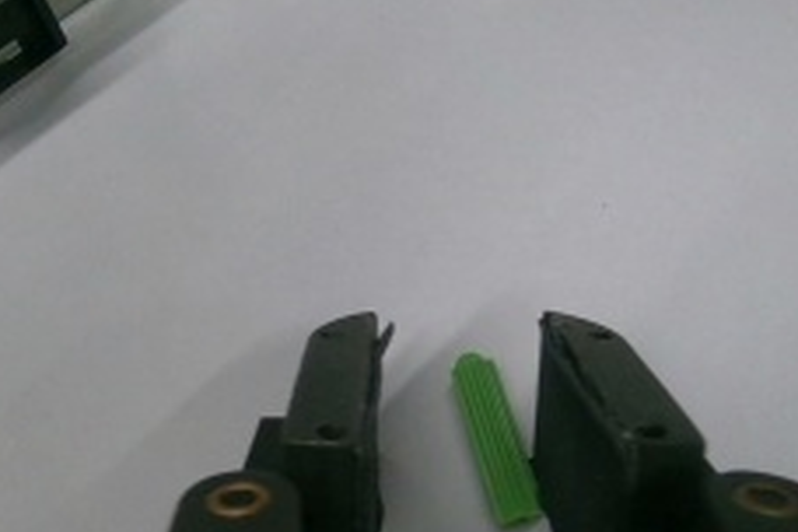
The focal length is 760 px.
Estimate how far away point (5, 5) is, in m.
0.12
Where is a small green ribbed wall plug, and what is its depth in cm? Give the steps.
Pixel: (498, 439)
Opposite edges: (466, 354), (522, 523)
Apparent size = sqrt((522 - 466)^2 + (523 - 354)^2) = 178 px
Actual size ≈ 2.6 cm
Depth = focal length * actual size / apparent size = 760 * 2.6 / 178 = 11.1 cm
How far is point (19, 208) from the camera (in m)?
0.13
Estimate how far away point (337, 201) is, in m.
0.13
